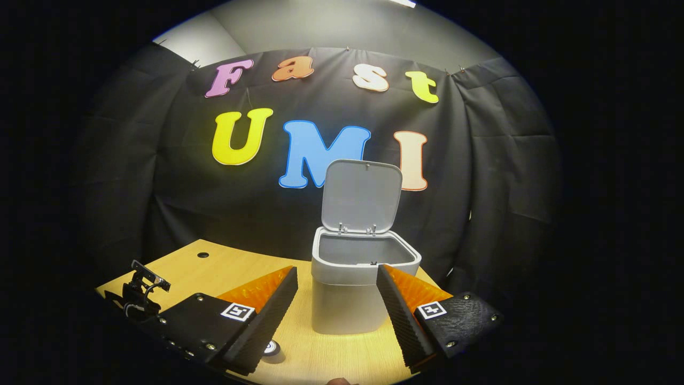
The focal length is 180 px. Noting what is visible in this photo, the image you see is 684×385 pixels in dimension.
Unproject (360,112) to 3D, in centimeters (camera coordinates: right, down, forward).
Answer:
(9.8, -41.3, 64.9)

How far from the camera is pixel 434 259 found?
743 millimetres

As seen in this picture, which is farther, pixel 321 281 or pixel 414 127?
pixel 414 127

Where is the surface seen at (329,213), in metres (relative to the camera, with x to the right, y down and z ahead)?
(-0.022, 0.048, 0.421)

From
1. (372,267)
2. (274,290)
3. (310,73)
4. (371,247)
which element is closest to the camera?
(274,290)

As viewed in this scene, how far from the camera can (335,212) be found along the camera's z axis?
1.386ft

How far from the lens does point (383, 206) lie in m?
0.434

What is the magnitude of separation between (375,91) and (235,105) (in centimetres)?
66.9

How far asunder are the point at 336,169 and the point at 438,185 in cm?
58.4

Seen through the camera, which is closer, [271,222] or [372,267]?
[372,267]

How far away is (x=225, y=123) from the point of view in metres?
0.585

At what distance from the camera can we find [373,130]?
66.1 cm

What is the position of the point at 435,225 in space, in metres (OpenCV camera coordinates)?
(0.478, 0.160, 0.726)

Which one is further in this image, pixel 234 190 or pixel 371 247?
pixel 234 190

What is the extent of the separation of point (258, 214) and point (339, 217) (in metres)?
0.403

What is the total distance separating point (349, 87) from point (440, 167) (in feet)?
1.983

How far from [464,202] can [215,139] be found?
1276mm

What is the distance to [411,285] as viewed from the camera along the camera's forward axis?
0.328 ft

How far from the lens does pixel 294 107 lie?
619 millimetres

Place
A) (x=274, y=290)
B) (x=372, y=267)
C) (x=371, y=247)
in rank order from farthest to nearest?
(x=371, y=247), (x=372, y=267), (x=274, y=290)

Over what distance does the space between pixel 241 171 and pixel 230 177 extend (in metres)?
0.067

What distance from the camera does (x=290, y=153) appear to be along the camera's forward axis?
63.1 centimetres

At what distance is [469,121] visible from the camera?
656 mm
